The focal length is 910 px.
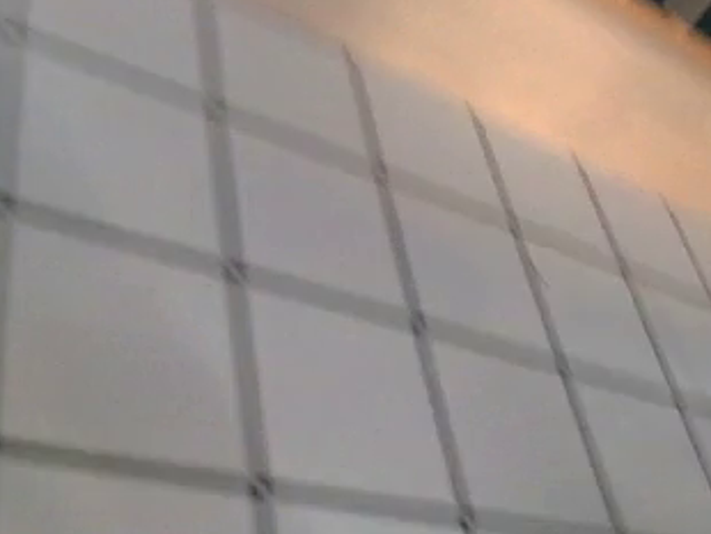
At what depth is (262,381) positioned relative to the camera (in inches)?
13.80

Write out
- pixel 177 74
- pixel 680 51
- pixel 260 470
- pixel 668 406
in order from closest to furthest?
pixel 260 470
pixel 177 74
pixel 668 406
pixel 680 51

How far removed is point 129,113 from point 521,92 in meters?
0.29

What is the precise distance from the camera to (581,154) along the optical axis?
2.174ft

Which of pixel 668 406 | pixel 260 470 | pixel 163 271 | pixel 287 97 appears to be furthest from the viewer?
pixel 668 406

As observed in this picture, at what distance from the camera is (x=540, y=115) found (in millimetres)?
625

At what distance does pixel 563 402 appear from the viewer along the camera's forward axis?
0.47 metres

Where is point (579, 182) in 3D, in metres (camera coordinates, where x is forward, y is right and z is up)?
(0.644, 0.153, 0.057)

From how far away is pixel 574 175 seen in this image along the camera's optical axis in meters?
0.64

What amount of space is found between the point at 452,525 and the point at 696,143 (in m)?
0.42

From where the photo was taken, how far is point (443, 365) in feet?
1.40

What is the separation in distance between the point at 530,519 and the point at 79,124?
25.8 cm

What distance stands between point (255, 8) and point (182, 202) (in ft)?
0.58

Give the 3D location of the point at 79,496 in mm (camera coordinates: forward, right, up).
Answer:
(274, -86, -72)

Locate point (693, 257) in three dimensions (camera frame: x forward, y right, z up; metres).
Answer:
(0.686, 0.248, 0.005)

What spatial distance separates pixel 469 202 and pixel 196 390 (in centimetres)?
25.4

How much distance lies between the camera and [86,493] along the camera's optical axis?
27.6cm

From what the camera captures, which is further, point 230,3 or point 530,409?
point 230,3

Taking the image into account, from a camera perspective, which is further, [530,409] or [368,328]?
[530,409]

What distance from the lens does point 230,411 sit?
33.2 cm

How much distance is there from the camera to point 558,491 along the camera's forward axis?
1.378 ft

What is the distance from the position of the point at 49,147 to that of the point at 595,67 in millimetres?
374
